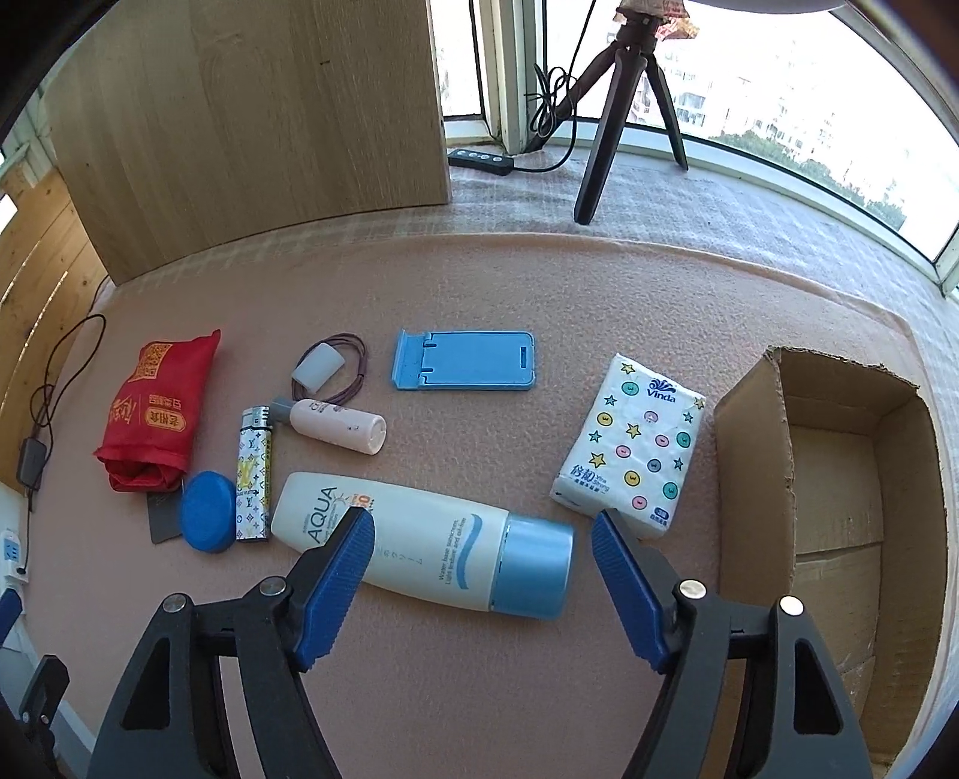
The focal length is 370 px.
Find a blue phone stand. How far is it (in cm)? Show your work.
Location: (465, 360)
Endpoints: (394, 360), (535, 361)
Span in pixels = √((535 − 394)² + (361 − 360)²) = 141 px
Real span ≈ 7.9 cm
Distance = focal length × real span / span in pixels = 370 × 7.9 / 141 = 20.7 cm
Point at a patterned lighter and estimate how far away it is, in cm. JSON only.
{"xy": [253, 474], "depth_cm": 17.8}
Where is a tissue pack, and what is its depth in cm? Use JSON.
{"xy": [633, 453], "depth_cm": 14.8}
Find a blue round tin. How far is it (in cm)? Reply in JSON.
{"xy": [208, 511], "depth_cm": 16.7}
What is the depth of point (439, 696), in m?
0.135
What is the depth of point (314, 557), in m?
0.083
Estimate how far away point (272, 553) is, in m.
0.169
